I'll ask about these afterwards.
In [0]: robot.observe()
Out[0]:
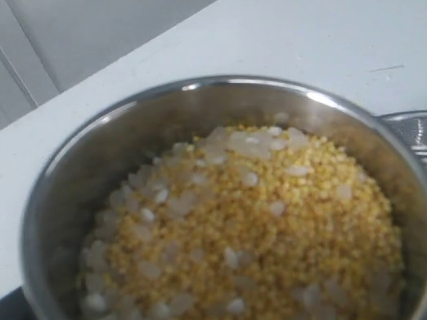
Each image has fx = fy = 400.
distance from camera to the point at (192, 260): 8.5 cm
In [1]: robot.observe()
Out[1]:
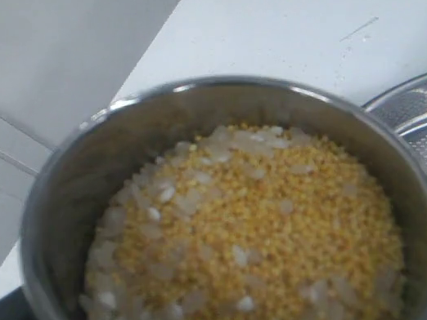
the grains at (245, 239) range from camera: 8.4 cm
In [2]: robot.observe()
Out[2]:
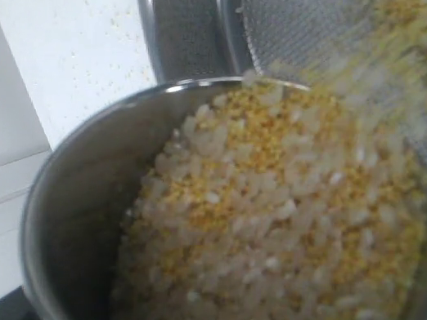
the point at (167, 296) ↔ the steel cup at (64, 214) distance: 2.9 cm
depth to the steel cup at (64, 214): 8.9 cm
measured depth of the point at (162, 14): 16.3 cm
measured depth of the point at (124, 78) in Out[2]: 28.3 cm
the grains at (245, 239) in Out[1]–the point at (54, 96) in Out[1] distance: 85.4 cm
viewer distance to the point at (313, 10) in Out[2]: 15.2 cm
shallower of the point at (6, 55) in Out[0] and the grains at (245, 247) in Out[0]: the grains at (245, 247) in Out[0]
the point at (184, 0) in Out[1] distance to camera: 52.2 cm
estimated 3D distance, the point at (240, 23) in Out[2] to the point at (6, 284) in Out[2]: 76.0 cm
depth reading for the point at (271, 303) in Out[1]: 7.8 cm
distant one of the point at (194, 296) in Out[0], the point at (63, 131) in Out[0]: the point at (63, 131) in Out[0]
